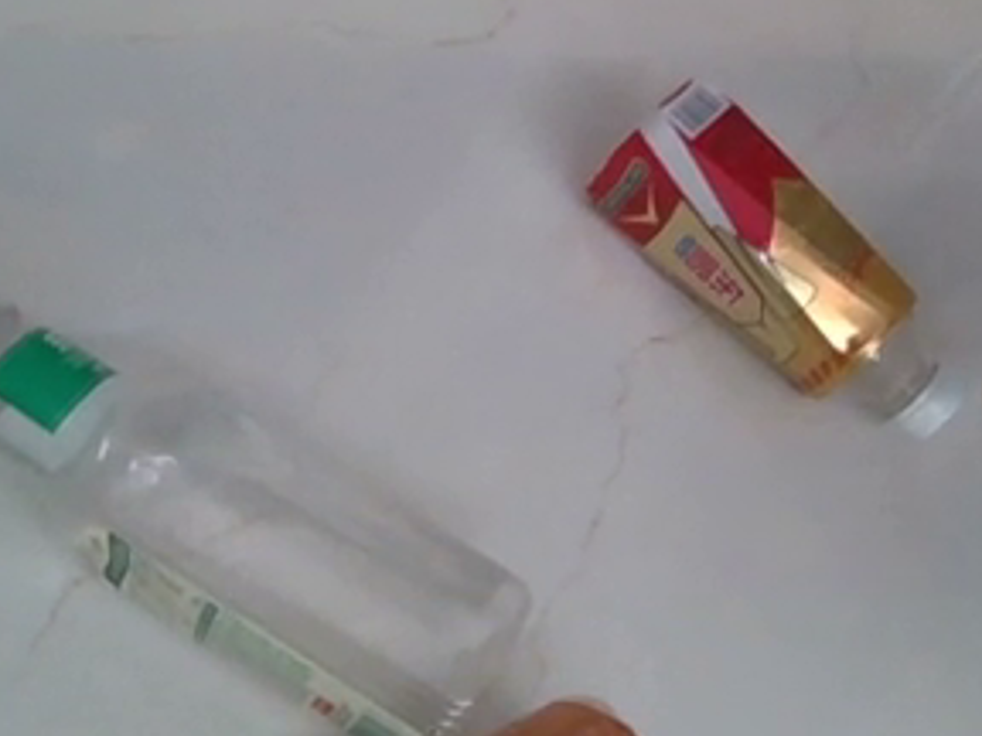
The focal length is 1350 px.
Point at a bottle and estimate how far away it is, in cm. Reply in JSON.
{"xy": [216, 519], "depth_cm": 38.7}
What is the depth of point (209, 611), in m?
0.386
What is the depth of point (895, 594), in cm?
56.1
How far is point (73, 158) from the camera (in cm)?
49.6
